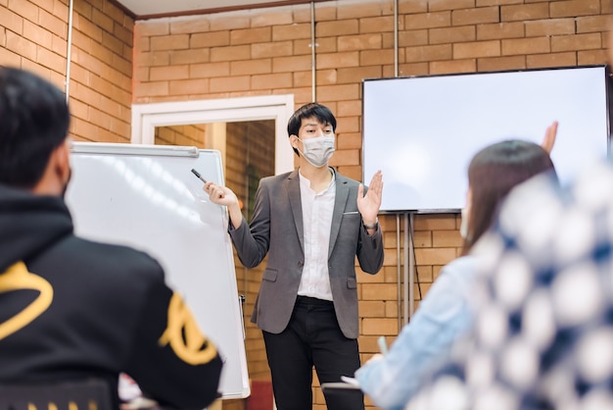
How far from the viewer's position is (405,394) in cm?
129

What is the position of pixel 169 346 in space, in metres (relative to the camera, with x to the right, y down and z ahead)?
(-0.22, 0.22, 1.16)

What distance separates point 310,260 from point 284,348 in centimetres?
36

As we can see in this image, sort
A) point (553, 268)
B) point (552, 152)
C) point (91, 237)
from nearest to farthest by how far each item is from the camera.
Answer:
1. point (553, 268)
2. point (91, 237)
3. point (552, 152)

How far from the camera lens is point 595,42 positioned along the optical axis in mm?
4105

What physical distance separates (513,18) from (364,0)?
0.88 m

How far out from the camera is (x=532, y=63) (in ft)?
13.7

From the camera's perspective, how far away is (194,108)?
4637mm

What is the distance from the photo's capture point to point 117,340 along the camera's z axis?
1.10 meters

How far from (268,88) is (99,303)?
3524 millimetres

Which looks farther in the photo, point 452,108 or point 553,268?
point 452,108

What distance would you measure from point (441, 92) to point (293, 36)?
101cm

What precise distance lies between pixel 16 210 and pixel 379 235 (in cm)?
196

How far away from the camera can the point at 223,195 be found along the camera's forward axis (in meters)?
2.80

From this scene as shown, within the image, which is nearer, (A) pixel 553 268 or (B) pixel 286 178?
(A) pixel 553 268

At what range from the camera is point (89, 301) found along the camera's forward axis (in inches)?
43.3

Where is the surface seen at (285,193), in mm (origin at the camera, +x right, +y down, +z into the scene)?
(-88, -47, 3045)

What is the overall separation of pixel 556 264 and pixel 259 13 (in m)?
4.09

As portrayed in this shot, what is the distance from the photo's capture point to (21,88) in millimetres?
1143

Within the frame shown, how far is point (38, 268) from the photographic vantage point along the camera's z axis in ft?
3.68

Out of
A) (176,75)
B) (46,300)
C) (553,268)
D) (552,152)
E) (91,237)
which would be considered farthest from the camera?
(176,75)

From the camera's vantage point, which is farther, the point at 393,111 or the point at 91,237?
the point at 393,111

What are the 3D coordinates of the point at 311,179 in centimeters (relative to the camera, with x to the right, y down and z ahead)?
(2, -11, 311)
